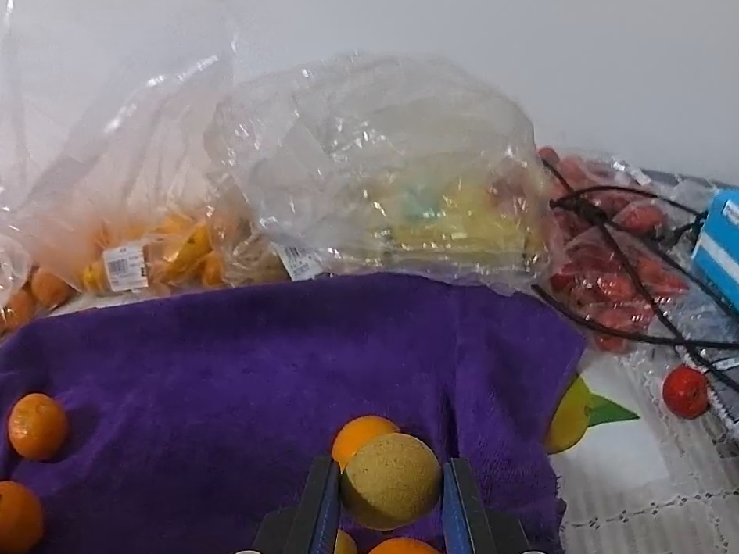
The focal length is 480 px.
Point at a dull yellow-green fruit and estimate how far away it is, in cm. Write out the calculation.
Location: (392, 479)
Edges: (370, 439), (410, 523)
Apparent size = √((410 - 370)² + (523 - 439)²) = 93 px
Physical size ≈ 2.3 cm
Distance = focal length × physical size / apparent size = 480 × 2.3 / 93 = 11.9 cm
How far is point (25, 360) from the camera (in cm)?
28.2
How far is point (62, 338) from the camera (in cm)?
29.4
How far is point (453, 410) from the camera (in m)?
0.228
